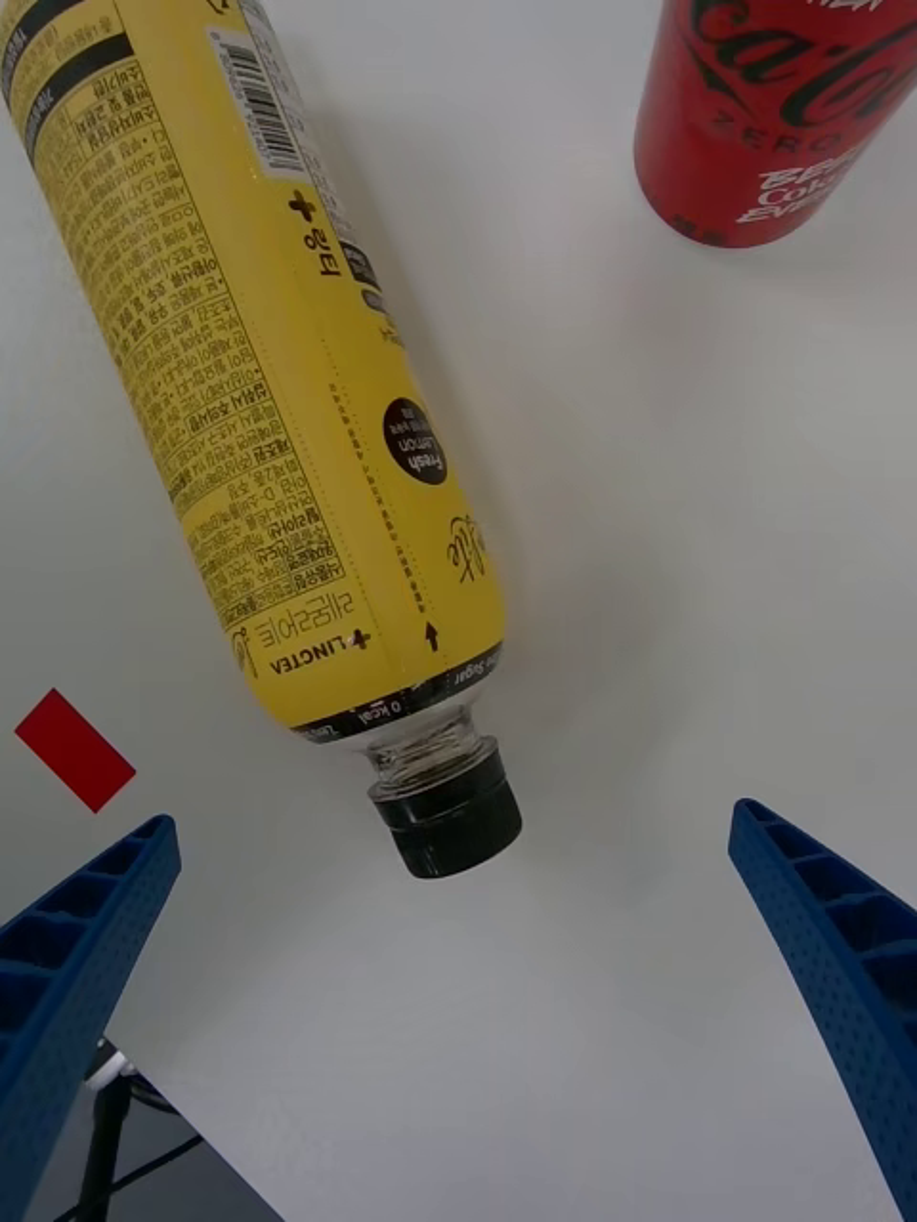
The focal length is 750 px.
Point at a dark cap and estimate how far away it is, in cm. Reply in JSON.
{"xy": [472, 816], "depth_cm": 16.4}
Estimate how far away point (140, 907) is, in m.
0.122
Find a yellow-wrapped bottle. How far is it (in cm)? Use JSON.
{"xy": [191, 193], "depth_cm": 14.4}
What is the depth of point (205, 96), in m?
0.146
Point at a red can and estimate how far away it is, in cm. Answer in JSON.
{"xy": [730, 121], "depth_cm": 14.3}
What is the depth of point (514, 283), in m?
0.201
